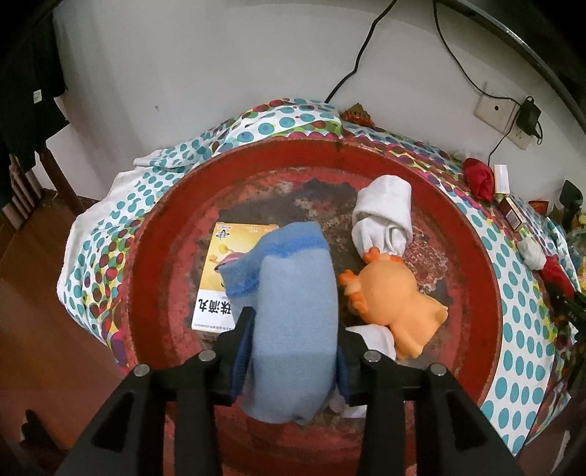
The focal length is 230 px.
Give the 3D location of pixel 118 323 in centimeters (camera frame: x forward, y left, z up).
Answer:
(14.3, 14.5, -6.0)

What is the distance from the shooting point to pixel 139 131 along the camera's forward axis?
505 mm

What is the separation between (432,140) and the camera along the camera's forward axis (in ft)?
1.148

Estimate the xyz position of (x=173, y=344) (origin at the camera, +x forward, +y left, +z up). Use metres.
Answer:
(0.141, 0.086, -0.068)

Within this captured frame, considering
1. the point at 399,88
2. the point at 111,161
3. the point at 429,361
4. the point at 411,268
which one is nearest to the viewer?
the point at 429,361

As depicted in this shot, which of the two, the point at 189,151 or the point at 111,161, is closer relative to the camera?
the point at 189,151

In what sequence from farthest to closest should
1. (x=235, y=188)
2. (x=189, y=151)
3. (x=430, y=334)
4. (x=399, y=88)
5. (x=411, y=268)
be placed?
(x=189, y=151)
(x=399, y=88)
(x=235, y=188)
(x=411, y=268)
(x=430, y=334)

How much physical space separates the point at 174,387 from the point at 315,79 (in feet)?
1.543

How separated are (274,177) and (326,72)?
0.884ft

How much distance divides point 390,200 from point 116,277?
37.4 cm

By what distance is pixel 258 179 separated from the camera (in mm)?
246

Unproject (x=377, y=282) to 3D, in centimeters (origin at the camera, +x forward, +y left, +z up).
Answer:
(13.8, -5.7, -1.9)

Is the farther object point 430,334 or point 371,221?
point 371,221

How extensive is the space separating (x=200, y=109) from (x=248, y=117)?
0.712 ft

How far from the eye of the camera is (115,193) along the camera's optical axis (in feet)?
1.395

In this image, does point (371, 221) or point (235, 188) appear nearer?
point (371, 221)

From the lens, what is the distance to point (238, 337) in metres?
0.088

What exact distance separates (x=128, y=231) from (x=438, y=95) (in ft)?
2.005

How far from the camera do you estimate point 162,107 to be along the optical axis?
0.431 m

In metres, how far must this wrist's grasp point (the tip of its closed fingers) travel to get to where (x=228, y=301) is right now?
0.037

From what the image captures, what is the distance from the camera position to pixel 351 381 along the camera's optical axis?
0.067m

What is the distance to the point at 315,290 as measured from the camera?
101 millimetres

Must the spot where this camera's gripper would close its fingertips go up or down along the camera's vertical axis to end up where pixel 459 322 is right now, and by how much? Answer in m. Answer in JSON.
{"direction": "down", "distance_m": 0.032}

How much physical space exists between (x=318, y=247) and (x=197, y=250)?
0.121 metres

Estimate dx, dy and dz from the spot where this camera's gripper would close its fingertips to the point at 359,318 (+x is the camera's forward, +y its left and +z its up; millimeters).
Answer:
(19, -50, -11)

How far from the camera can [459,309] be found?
168 millimetres

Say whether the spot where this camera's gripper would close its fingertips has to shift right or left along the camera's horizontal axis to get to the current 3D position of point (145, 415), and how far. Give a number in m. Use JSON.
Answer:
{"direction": "left", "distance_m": 0.042}
